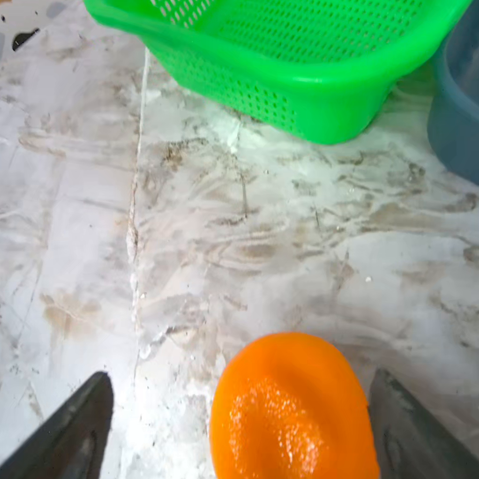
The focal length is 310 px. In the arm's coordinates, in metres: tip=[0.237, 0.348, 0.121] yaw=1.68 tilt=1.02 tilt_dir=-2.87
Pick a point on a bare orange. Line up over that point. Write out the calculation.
Bare orange: at (293, 415)
Going straight down, the gripper lands at: (271, 395)
Offset right in the picture ≈ 0.009 m
Offset up in the picture ≈ -0.007 m
Picture right, in the arm's axes = (cos(yaw), sin(yaw)) = (cos(1.68), sin(1.68)) = (-0.109, 0.994)
Picture up, in the arm's axes = (-sin(yaw), cos(yaw)) = (-0.994, -0.109)
Move = offset right × picture right + offset up × picture up = 0.009 × (-0.109, 0.994) + (-0.007) × (-0.994, -0.109) = (0.006, 0.010) m
Goal = tip + move = (0.237, 0.348) + (0.006, 0.010) = (0.243, 0.358) m
Distance to move = √(0.006² + 0.010²) = 0.012 m
Lined up to begin with (within 0.02 m)? 0.012 < 0.02, so yes
